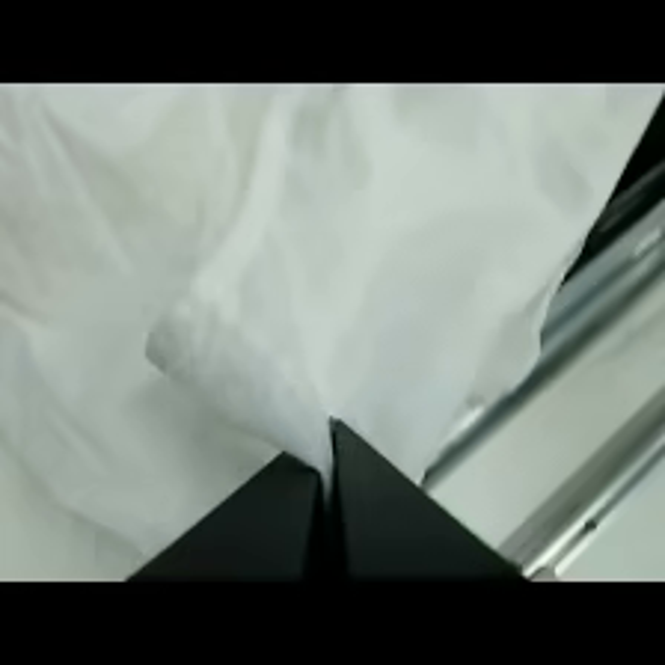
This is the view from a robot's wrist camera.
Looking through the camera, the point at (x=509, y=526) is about 43.1 centimetres away.
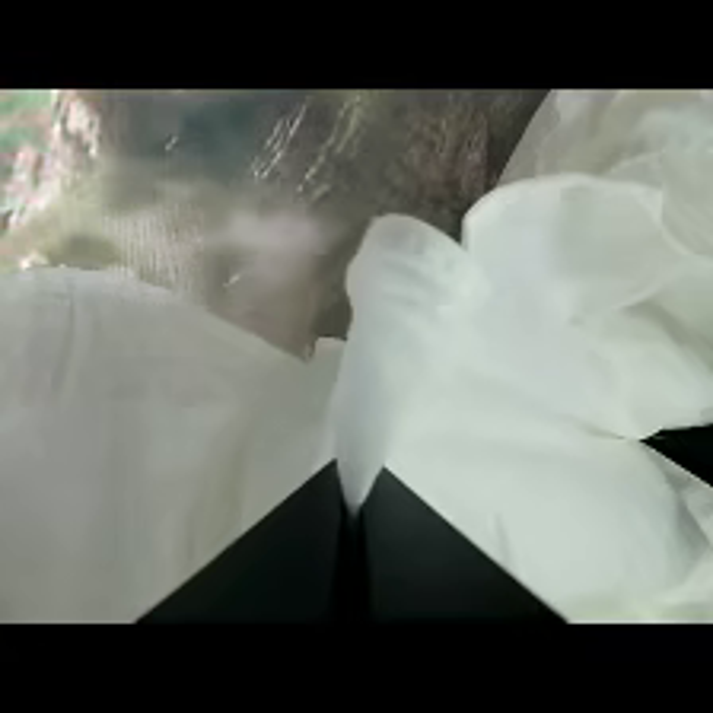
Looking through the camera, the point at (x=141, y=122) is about 22.9 centimetres away.
